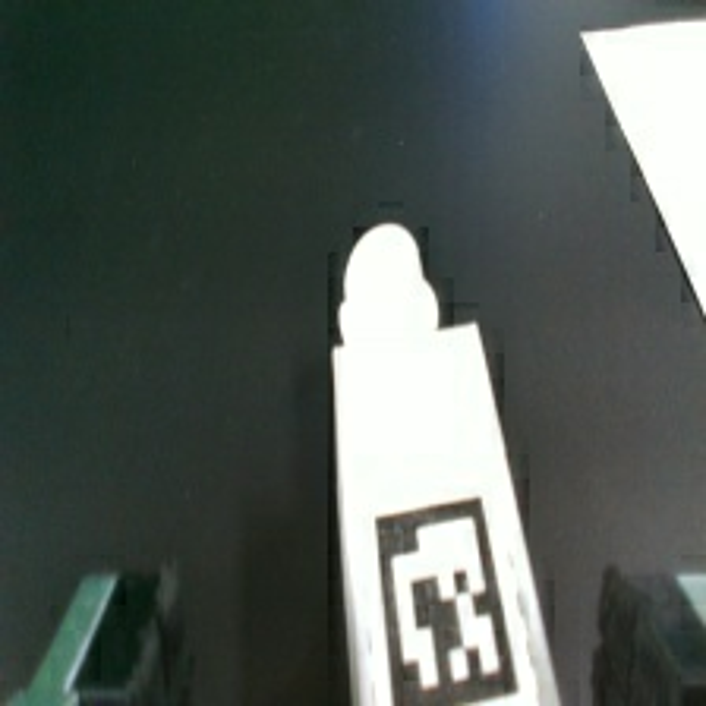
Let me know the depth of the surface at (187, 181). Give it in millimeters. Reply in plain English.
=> The surface at (187, 181) appears at a camera distance of 174 mm.
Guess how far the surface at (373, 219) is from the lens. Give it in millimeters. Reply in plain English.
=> Seen from the camera, the surface at (373, 219) lies at a depth of 165 mm.
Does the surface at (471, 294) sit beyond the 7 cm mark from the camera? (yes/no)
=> Yes.
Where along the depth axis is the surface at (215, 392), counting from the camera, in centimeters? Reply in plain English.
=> The surface at (215, 392) lies at roughly 13.9 cm from the camera.
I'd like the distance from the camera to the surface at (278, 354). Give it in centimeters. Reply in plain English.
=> The surface at (278, 354) lies at roughly 14.4 cm from the camera.
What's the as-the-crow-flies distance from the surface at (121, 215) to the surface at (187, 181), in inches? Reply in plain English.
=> The real-world distance between the surface at (121, 215) and the surface at (187, 181) is approximately 0.9 in.
